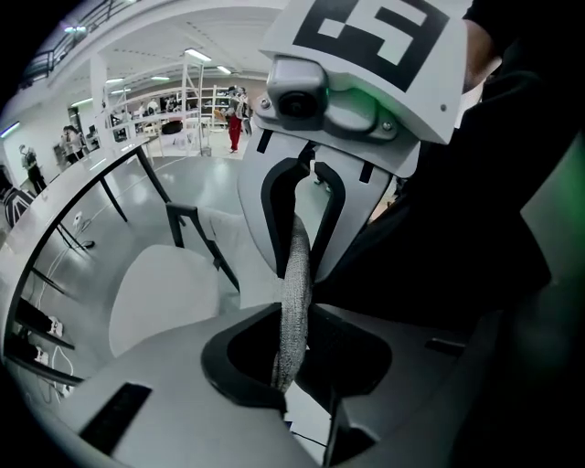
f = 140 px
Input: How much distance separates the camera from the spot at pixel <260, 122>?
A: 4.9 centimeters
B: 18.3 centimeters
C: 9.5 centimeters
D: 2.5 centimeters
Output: C
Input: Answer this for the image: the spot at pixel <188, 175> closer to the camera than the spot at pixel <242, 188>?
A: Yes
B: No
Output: B
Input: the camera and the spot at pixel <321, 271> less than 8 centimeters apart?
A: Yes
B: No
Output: B
